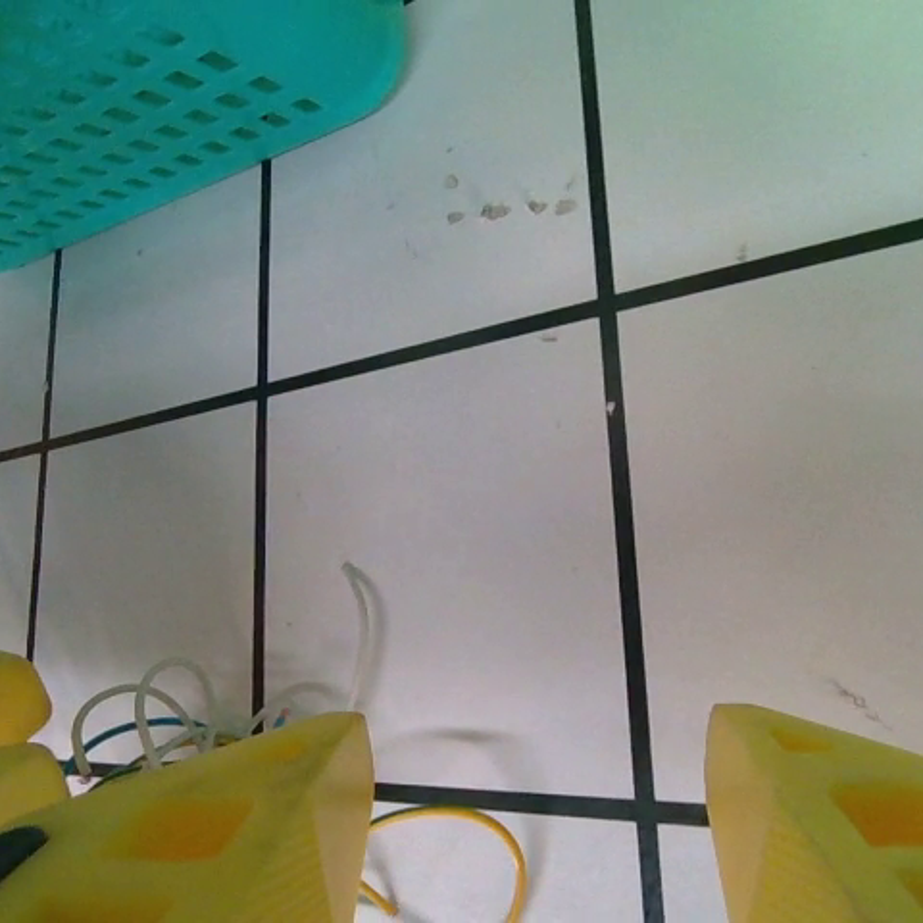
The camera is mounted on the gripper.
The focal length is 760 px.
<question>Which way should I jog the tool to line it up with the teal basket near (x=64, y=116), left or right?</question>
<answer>left</answer>
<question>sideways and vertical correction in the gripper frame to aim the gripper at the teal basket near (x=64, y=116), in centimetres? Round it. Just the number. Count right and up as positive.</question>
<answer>-10, 7</answer>
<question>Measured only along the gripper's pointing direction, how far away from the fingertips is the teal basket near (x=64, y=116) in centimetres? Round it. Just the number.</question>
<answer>12</answer>
